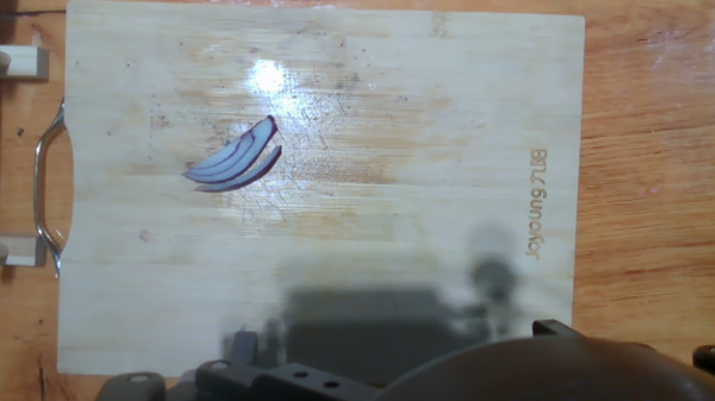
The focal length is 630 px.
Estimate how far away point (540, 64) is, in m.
0.411
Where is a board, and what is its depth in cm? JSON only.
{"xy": [392, 248], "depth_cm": 41.2}
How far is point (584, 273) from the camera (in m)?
0.420
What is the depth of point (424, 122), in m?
0.411
